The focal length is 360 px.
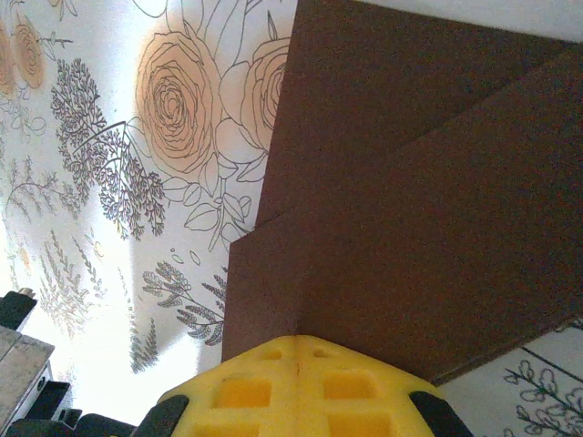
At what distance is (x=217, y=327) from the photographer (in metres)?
0.116

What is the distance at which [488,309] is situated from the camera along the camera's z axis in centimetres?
6.1

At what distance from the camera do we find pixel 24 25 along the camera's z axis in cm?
15.0

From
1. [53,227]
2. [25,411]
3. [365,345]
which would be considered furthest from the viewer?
[53,227]

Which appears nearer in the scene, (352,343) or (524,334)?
(524,334)

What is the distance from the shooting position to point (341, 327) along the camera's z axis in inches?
3.23

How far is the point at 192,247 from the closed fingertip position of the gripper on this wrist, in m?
0.047

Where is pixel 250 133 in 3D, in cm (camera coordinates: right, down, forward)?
(-1.0, -2.0, 8.6)

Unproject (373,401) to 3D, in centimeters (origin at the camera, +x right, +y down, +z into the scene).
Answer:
(1.4, 3.2, 6.1)

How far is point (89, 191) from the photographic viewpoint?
0.151 meters

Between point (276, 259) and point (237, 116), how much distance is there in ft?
0.120

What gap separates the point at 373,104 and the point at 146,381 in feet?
0.528

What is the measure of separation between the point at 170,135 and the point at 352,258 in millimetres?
66

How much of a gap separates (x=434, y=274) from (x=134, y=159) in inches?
4.07

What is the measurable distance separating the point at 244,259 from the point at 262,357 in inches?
1.10

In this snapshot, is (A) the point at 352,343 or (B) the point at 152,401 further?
(B) the point at 152,401

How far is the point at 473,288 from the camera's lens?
0.062m

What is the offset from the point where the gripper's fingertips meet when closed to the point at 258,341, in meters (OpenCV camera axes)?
(-0.011, 0.000, 0.008)

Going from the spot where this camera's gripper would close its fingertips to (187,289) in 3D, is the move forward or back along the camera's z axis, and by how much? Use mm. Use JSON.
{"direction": "forward", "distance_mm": 28}

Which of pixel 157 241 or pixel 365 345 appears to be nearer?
pixel 365 345

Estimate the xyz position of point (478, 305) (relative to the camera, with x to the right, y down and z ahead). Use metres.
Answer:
(0.033, 0.015, 0.062)

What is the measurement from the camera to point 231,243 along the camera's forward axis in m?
0.099

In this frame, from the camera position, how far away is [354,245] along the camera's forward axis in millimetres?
75

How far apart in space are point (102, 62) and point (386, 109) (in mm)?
104

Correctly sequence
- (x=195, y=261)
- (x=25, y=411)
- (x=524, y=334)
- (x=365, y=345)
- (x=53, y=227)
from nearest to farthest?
1. (x=524, y=334)
2. (x=365, y=345)
3. (x=195, y=261)
4. (x=25, y=411)
5. (x=53, y=227)

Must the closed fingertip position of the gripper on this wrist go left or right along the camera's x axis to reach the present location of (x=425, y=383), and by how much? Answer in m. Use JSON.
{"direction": "right", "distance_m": 0.023}

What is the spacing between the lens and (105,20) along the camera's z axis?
0.369 feet
